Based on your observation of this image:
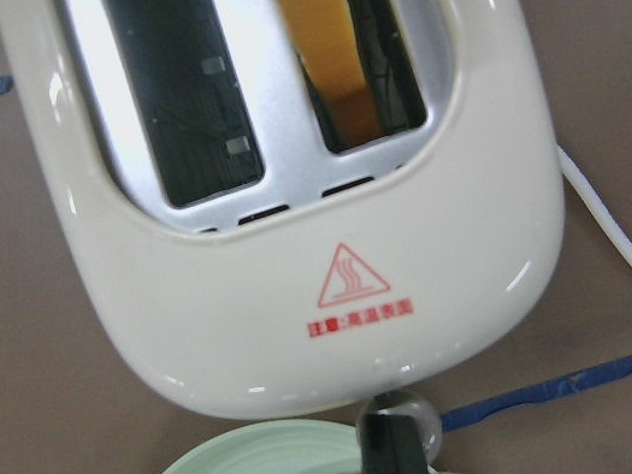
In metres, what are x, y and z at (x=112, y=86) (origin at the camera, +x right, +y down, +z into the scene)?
(-0.051, -0.038, 0.144)

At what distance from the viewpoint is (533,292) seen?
0.131 m

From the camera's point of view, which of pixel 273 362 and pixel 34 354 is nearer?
pixel 273 362

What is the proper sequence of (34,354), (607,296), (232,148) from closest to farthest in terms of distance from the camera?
1. (232,148)
2. (607,296)
3. (34,354)

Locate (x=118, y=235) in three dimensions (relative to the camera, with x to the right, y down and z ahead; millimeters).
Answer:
(-48, 0, 140)

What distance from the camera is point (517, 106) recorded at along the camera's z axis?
0.421ft

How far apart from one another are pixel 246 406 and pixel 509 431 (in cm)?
18.7

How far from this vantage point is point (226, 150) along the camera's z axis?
0.176 metres

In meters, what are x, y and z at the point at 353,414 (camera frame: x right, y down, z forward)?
(0.019, 0.090, 0.280)

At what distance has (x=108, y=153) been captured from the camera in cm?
14.4

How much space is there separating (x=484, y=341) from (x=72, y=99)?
11.8 cm

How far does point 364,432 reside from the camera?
14.5 centimetres

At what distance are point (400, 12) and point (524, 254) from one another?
6.6 cm

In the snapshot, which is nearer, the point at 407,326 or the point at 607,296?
the point at 407,326

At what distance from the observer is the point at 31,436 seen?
1.013 feet

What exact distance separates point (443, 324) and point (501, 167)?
0.128ft

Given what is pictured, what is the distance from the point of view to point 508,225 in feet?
0.419

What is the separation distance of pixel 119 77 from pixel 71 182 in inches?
1.14

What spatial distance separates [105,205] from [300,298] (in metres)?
0.054

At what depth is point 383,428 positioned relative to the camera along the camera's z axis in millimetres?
145

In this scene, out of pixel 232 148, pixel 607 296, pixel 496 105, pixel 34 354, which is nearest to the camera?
pixel 496 105

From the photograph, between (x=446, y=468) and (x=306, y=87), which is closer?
(x=306, y=87)

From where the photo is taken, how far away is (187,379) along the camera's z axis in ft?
0.451
